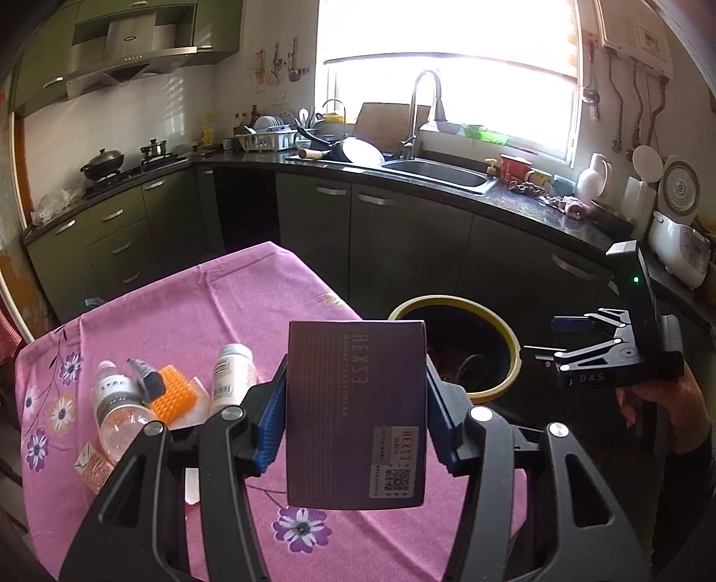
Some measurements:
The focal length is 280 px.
Relative to the camera, is point [204, 405] nearer than point [198, 334]?
yes
Give me the depth of point [231, 427]. (Unit: cm)
about 6.8 centimetres
Depth of point [396, 237] from the viewer (cm)?
about 85.0 centimetres
